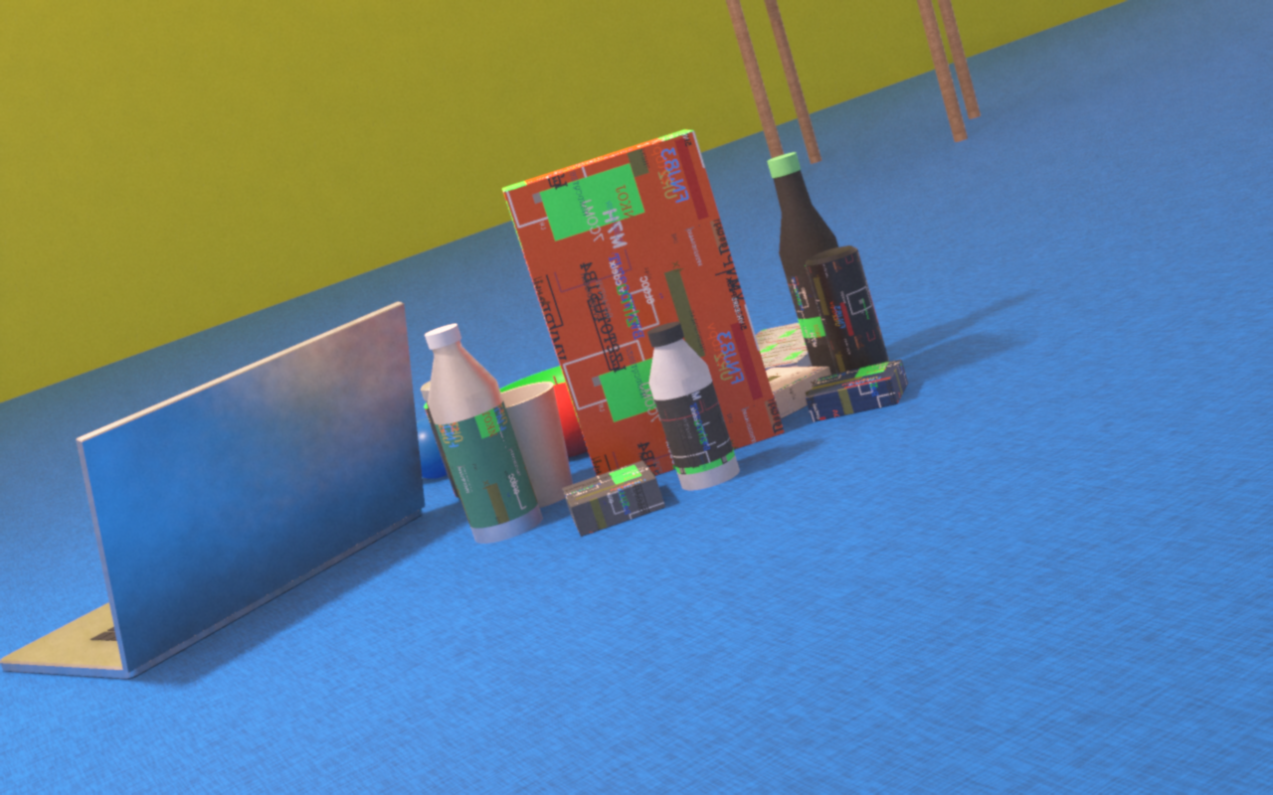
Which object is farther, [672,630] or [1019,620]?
[672,630]

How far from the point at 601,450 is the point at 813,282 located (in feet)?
0.889

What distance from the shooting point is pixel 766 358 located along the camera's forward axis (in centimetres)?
176.8

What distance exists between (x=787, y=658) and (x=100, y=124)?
12.514 feet

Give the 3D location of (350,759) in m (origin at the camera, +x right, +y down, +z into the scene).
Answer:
(-0.185, 0.235, 1.038)

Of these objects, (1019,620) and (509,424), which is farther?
(509,424)

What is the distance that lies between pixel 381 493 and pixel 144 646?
283 millimetres

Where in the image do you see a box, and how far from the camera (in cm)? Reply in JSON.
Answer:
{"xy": [633, 279], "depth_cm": 145.0}

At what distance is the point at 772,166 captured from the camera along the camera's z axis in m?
1.597

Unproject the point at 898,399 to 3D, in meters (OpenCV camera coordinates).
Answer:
(0.241, 0.002, 1.472)

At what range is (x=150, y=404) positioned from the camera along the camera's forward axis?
320.4cm

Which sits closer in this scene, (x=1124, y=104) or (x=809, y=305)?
(x=809, y=305)

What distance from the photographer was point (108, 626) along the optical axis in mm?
1521

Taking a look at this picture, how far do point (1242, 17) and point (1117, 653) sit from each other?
11.703ft

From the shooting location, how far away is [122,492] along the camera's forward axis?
4.317ft

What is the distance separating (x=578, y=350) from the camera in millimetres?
1456

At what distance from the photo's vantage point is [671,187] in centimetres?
143.9

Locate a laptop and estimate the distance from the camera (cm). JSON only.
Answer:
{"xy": [241, 495], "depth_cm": 141.8}

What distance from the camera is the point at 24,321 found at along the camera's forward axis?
4.282 metres
